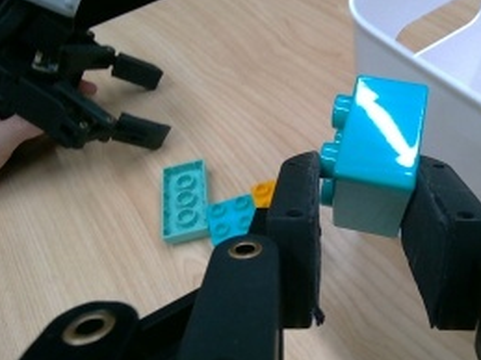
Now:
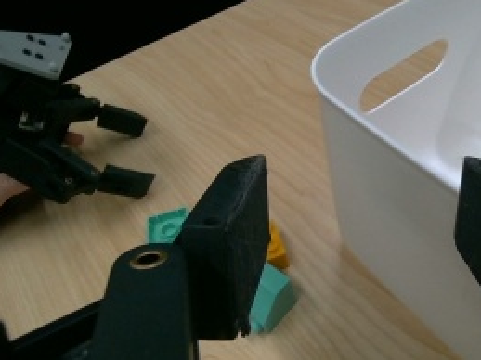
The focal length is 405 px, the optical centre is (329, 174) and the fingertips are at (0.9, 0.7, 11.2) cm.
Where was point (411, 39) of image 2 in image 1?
out of view
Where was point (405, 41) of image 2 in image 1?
out of view
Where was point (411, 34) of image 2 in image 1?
out of view
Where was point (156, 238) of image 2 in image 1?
[172, 189]
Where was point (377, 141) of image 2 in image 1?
[430, 78]
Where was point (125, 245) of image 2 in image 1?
[140, 196]
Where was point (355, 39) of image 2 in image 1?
out of view
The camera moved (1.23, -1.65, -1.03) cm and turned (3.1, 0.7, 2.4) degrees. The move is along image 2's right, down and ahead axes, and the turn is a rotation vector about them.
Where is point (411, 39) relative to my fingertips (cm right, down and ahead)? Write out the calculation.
Match in image 1: out of view, so can't triangulate
Estimated depth ~ 24.6 cm
Right of the camera = (x - centre x) * depth / focal length = (411 - 329) * 24.6 / 405 = 5.0 cm
Down from the camera = (y - centre y) * depth / focal length = (39 - 174) * 24.6 / 405 = -8.2 cm
From the fingertips = (right, down, depth) - fingertips = (5.0, -8.2, 24.6) - (0.9, 0.7, 11.2) = (4.1, -8.9, 13.4) cm
Is that point where the fingertips would close? no
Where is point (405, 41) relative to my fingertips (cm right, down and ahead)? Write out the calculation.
Match in image 1: out of view, so can't triangulate
Estimated depth ~ 24.4 cm
Right of the camera = (x - centre x) * depth / focal length = (405 - 329) * 24.4 / 405 = 4.6 cm
Down from the camera = (y - centre y) * depth / focal length = (41 - 174) * 24.4 / 405 = -8.0 cm
From the fingertips = (right, down, depth) - fingertips = (4.6, -8.0, 24.4) - (0.9, 0.7, 11.2) = (3.7, -8.7, 13.2) cm
Is that point where the fingertips would close? no
